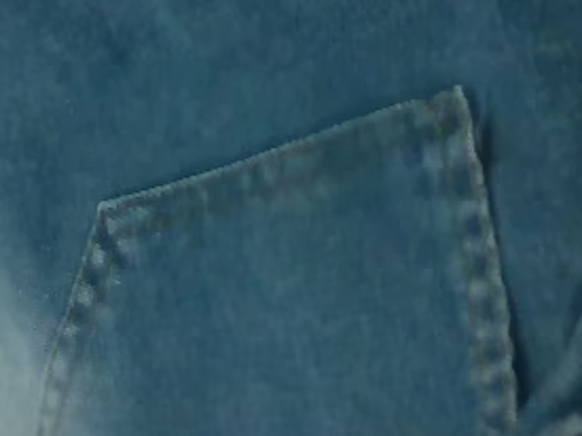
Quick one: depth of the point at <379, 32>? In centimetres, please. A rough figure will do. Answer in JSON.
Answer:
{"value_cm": 25}
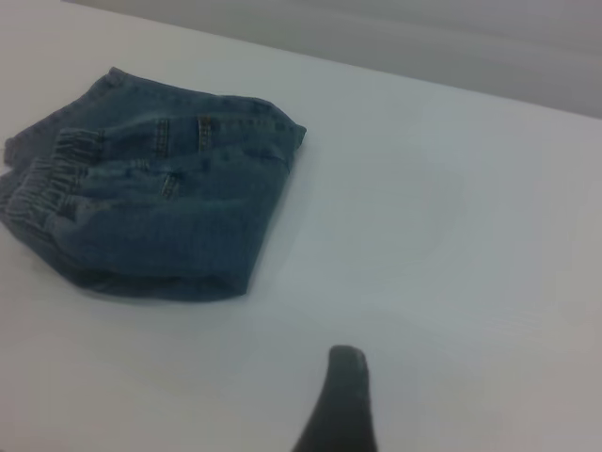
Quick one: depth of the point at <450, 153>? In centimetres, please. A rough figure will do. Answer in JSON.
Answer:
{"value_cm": 66}
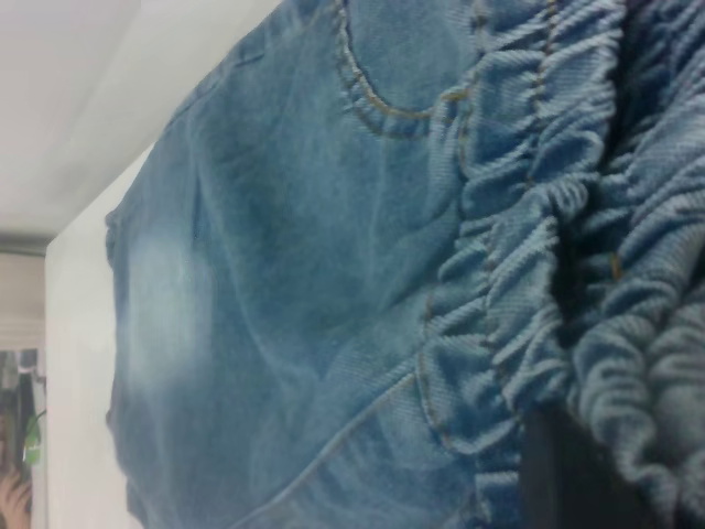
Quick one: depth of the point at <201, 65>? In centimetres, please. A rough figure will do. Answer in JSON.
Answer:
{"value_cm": 50}
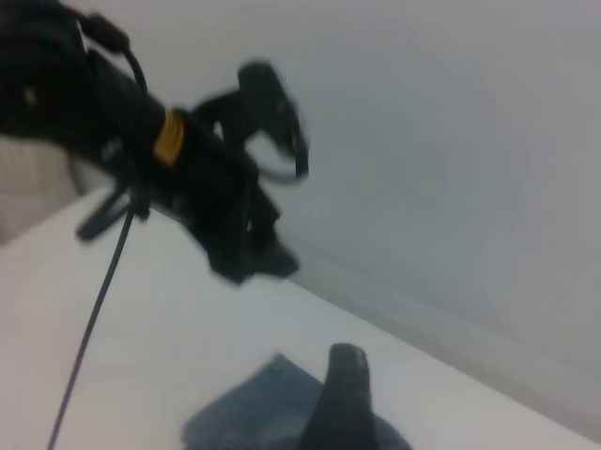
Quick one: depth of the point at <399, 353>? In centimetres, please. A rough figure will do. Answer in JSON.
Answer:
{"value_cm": 88}
